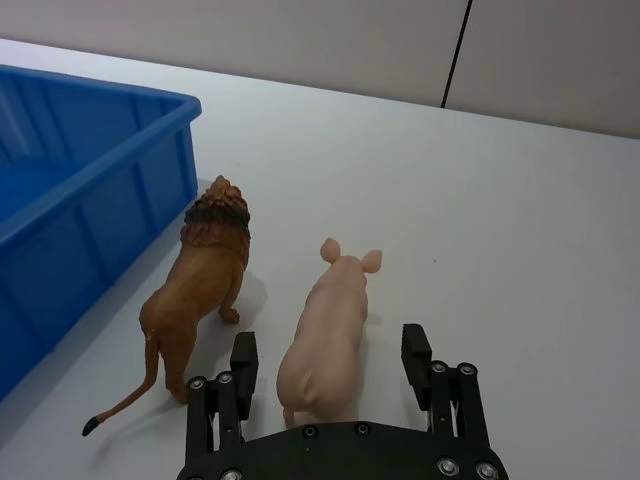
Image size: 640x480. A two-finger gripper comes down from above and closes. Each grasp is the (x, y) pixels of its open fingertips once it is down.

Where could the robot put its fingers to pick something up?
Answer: [[137, 287], [274, 297]]

